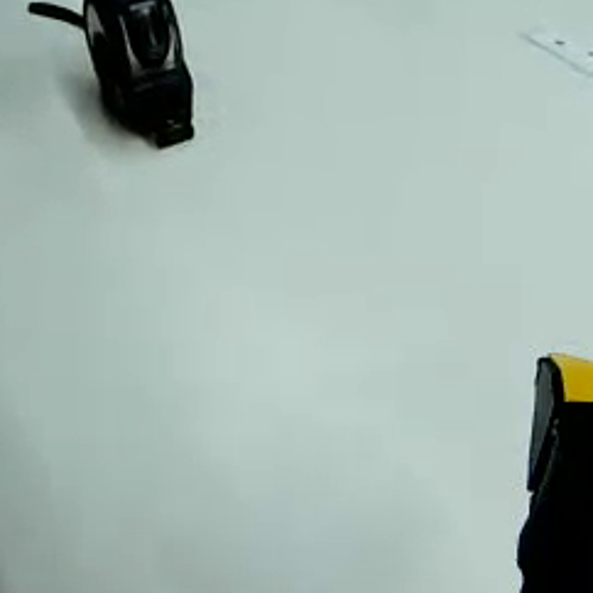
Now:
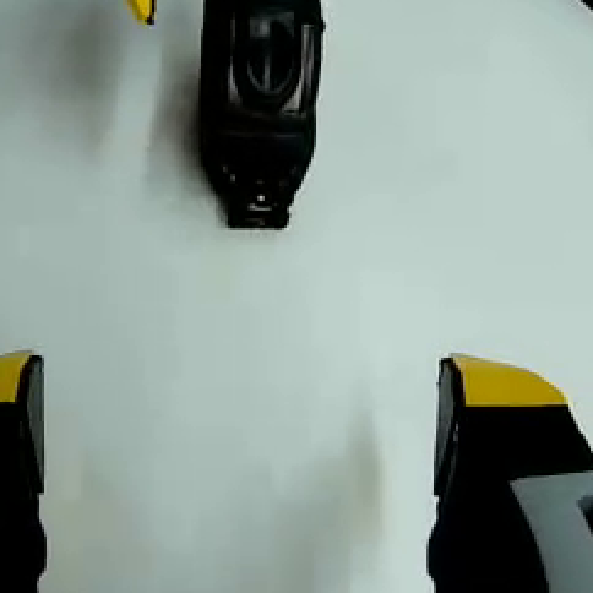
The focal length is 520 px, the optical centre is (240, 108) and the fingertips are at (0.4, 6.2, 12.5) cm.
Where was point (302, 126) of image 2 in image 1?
[178, 70]
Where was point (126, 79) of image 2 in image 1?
[38, 100]
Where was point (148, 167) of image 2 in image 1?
[86, 139]
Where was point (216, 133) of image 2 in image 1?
[131, 92]
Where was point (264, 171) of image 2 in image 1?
[167, 107]
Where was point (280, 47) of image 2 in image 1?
[155, 20]
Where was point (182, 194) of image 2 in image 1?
[118, 142]
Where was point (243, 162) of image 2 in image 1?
[153, 105]
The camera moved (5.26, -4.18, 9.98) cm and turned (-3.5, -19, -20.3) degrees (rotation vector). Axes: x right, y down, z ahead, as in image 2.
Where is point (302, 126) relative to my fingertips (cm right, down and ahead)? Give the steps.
Match in image 1: (178, 70)
Lens distortion: small
Corrected for the turn = (178, 70) rotated by (3.5, 19, 20.3) degrees = (373, 48)
Disparity in y = 48 - 126 = -78 px
Pixels from centre = 48 - 108 = -60 px
Depth = (focal length * move down - pixels from centre * move ahead) / disparity = (520 * (-4.18) - (-60) * 9.98) / (-78) = (-2173.6 - (-598.8)) / (-78) = -1574.8 / (-78) = 20.2 cm
Right of the camera = (x - centre x) * depth / focal length = (302 - 240) * 20.2 / 520 = 2.4 cm
Down from the camera = (y - centre y) * depth / focal length = (126 - 108) * 20.2 / 520 = 0.7 cm
From the fingertips = (right, down, depth) - fingertips = (2.4, 0.7, 20.2) - (0.4, 6.2, 12.5) = (2.0, -5.5, 7.7) cm
If I closed now, would that point be between the fingertips? no
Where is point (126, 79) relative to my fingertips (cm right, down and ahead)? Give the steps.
Match in image 1: (38, 100)
Lens distortion: too large to triangulate
Estimated depth ≈ 27.6 cm
Right of the camera ≈ -6.2 cm
Down from the camera ≈ -1.5 cm
From the fingertips = (right, down, depth) - fingertips = (-6.2, -1.5, 27.6) - (0.4, 6.2, 12.5) = (-6.6, -7.7, 15.1) cm
If I closed now, would that point be between the fingertips? no
